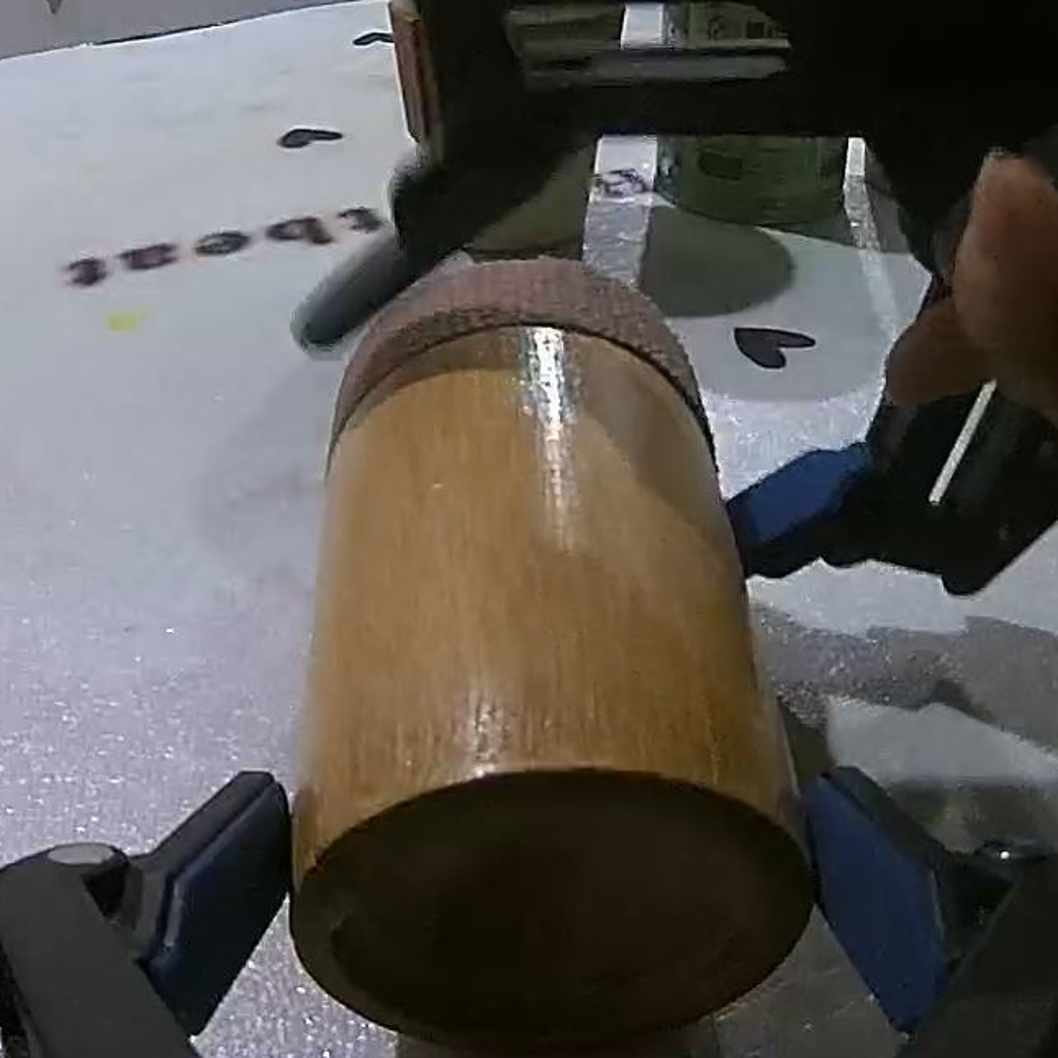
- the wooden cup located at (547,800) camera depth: 118 millimeters
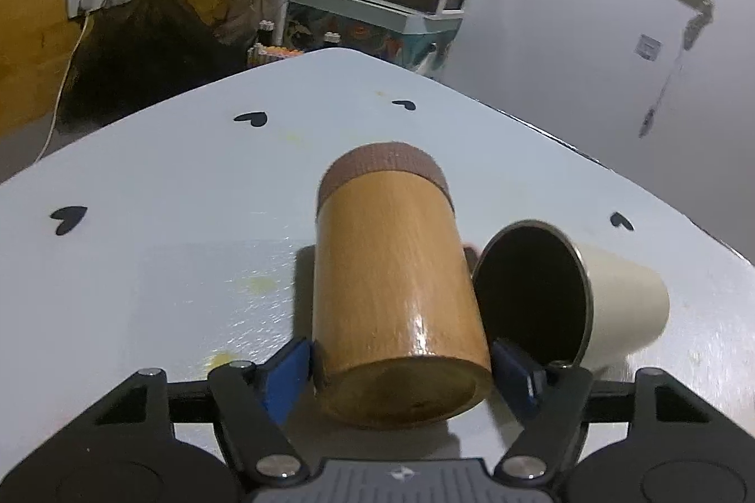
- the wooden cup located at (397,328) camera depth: 128 millimeters
